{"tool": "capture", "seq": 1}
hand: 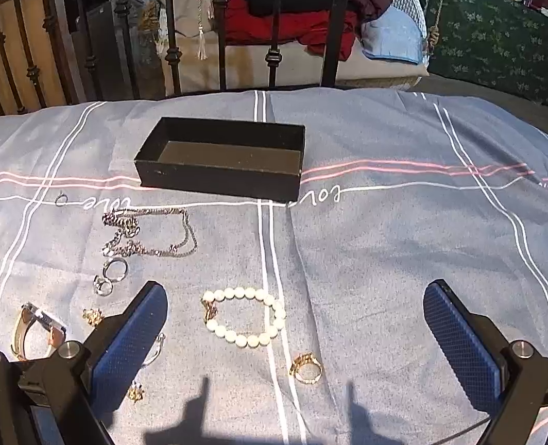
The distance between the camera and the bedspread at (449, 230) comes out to 31.9 cm.
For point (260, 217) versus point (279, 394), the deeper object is point (260, 217).
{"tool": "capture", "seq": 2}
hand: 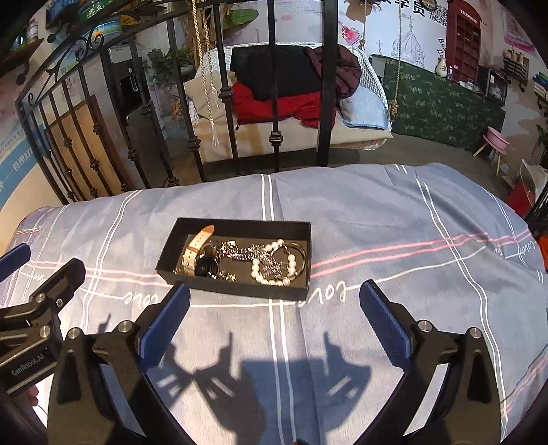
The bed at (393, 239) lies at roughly 27.7 cm from the camera.
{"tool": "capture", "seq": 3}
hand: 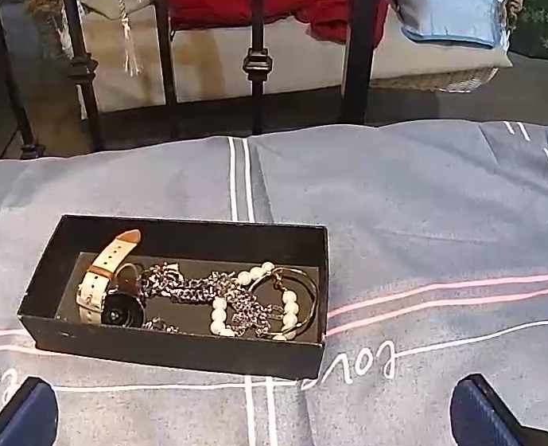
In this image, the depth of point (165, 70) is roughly 57.2 cm.
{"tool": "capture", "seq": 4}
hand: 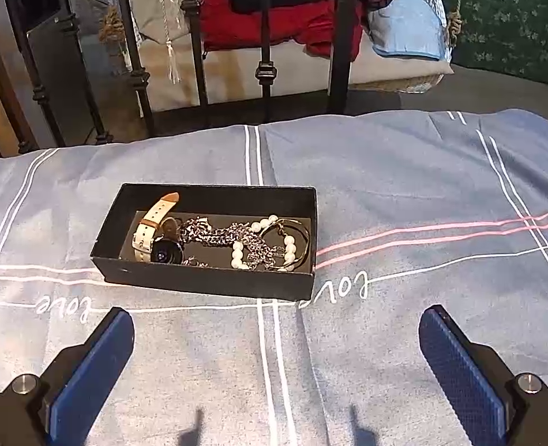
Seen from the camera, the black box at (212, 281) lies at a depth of 28.7 cm.
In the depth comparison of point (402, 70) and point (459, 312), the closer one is point (459, 312).
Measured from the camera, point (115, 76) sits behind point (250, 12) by 66.6 cm.
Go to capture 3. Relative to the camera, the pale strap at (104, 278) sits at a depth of 27.8 cm.
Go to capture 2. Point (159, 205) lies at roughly 35.8 cm from the camera.
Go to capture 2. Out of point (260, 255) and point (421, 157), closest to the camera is point (260, 255).
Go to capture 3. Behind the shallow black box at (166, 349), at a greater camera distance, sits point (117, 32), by 74.0 cm.
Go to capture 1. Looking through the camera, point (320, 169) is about 38.2 cm away.
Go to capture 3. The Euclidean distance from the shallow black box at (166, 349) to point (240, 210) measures 14.6 cm.
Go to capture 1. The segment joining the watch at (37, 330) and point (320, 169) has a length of 37.0 cm.
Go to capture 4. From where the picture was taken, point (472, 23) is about 152.0 cm away.
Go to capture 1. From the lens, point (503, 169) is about 38.5 cm away.
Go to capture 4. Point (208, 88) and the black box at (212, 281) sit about 86.9 cm from each other.
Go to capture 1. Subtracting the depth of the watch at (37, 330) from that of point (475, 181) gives 14.6 cm.
